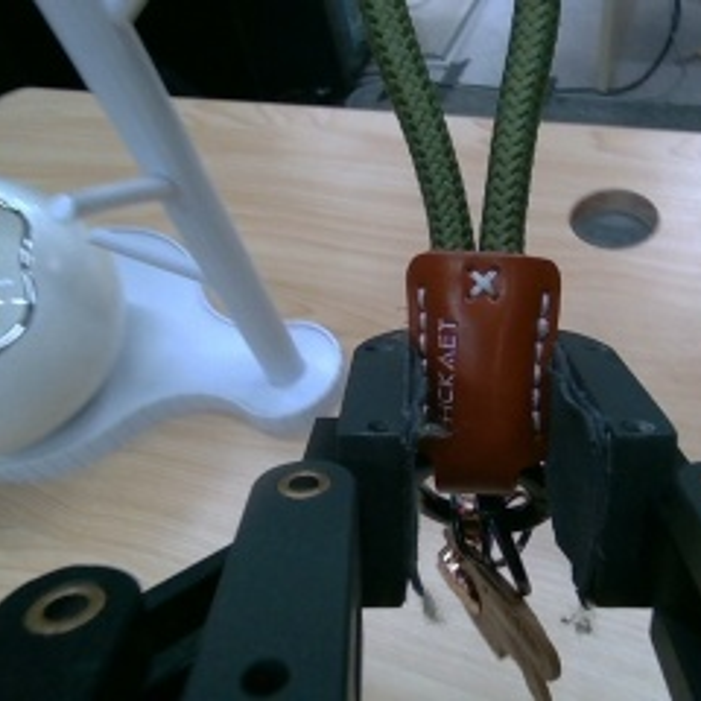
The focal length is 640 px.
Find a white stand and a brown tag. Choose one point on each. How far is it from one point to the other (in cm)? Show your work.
White stand: at (246, 363), depth ≈ 32.3 cm
Brown tag: at (483, 296), depth ≈ 8.6 cm
Offset across the image ≈ 10.1 cm
Depth offset = 32.3 − 8.6 = 23.7 cm
Total distance = √(offset across the image² + depth offset²) = √(10.1² + 23.7²) = 25.8 cm
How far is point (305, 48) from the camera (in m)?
1.53
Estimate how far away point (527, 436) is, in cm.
9.0
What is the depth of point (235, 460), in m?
0.30
